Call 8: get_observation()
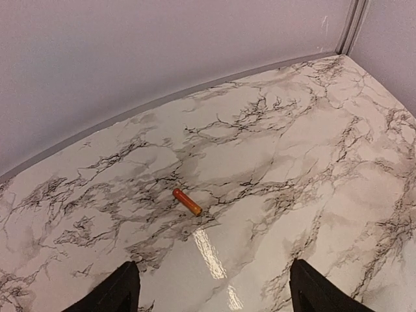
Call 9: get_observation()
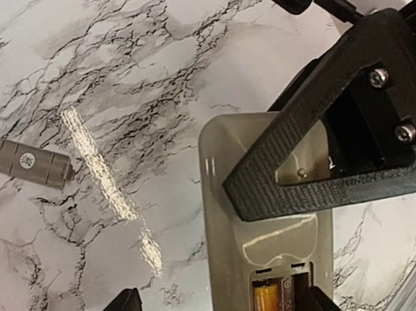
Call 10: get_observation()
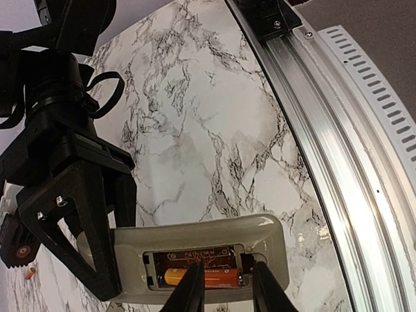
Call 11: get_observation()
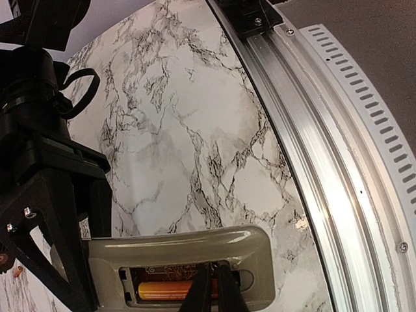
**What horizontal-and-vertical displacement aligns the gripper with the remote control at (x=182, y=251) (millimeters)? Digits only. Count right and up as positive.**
(-15, +7)

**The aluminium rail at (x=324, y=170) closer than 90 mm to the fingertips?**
No.

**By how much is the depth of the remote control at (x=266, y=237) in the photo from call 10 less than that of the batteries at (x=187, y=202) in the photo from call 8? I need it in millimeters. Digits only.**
143

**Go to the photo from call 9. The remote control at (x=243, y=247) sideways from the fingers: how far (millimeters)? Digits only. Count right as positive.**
+7

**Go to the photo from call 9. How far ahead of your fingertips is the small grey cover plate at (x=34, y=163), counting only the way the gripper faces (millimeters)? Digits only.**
97

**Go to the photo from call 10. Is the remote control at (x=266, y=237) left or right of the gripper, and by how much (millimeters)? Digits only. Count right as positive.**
+20

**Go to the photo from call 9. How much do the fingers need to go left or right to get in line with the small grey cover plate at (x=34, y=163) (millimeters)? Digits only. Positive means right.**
-128

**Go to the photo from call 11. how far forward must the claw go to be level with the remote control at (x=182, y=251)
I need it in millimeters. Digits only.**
8

